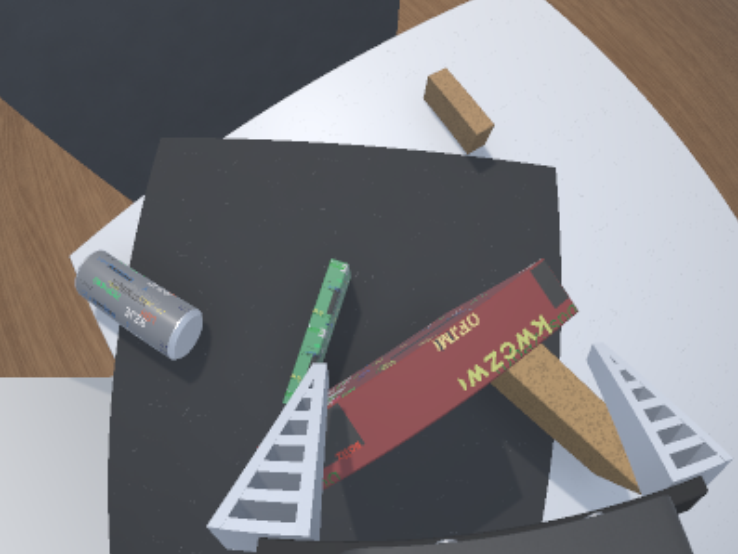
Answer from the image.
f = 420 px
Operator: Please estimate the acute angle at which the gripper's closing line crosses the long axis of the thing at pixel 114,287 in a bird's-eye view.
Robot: roughly 27 degrees
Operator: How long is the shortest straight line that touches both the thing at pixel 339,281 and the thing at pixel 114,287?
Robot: roughly 4.0 in
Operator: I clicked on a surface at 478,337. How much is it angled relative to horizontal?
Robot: roughly 0 degrees
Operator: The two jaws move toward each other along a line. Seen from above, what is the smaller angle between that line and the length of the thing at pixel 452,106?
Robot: roughly 60 degrees
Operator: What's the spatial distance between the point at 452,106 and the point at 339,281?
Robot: roughly 8.2 in
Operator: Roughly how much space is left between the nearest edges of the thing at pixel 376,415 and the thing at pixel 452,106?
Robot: roughly 6.6 in
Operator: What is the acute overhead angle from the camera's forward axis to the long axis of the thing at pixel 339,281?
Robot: roughly 15 degrees
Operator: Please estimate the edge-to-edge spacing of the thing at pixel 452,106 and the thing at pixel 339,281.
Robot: roughly 7.0 in
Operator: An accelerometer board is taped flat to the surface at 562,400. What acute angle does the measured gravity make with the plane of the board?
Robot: roughly 89 degrees
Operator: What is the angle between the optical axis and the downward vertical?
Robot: roughly 11 degrees
